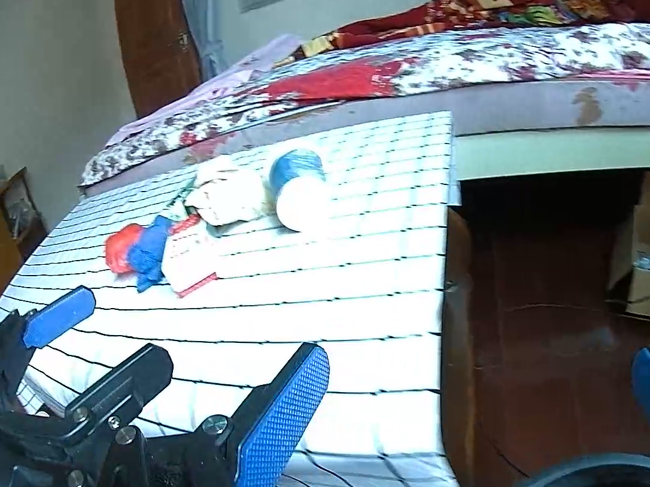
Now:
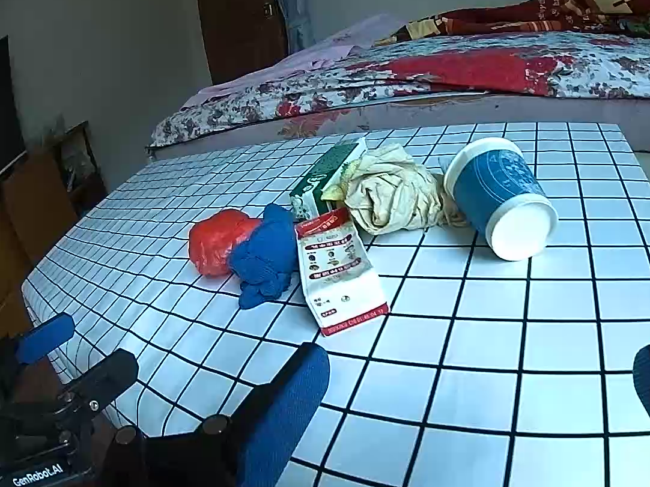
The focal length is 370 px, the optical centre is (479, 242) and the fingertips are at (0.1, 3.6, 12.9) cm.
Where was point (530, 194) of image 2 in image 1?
[300, 178]
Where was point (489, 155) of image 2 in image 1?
[288, 154]
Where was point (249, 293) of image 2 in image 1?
[140, 280]
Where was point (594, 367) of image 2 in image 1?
[329, 296]
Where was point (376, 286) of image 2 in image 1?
[213, 261]
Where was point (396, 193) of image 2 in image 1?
[225, 193]
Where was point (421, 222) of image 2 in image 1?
[253, 214]
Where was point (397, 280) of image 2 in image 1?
[231, 257]
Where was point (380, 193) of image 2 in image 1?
[214, 194]
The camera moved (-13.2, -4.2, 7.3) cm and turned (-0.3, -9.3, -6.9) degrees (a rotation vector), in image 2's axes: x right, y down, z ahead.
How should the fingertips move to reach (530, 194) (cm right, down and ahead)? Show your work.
Same point in image 1: (300, 178)
Lens distortion: too large to triangulate
Depth ~ 24.5 cm
Right of the camera = (x - centre x) * depth / focal length = (530 - 479) * 24.5 / 370 = 3.4 cm
Down from the camera = (y - centre y) * depth / focal length = (194 - 242) * 24.5 / 370 = -3.2 cm
Offset = (right, down, depth) - fingertips = (3.4, -3.2, 24.5) - (0.1, 3.6, 12.9) = (3.3, -6.8, 11.6) cm
Between the fingers? no
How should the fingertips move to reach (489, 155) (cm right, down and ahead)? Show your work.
Same point in image 1: (288, 154)
Lens distortion: too large to triangulate
Depth ~ 27.7 cm
Right of the camera = (x - centre x) * depth / focal length = (489 - 479) * 27.7 / 370 = 0.7 cm
Down from the camera = (y - centre y) * depth / focal length = (155 - 242) * 27.7 / 370 = -6.5 cm
Offset = (right, down, depth) - fingertips = (0.7, -6.5, 27.7) - (0.1, 3.6, 12.9) = (0.6, -10.1, 14.8) cm
Between the fingers? no
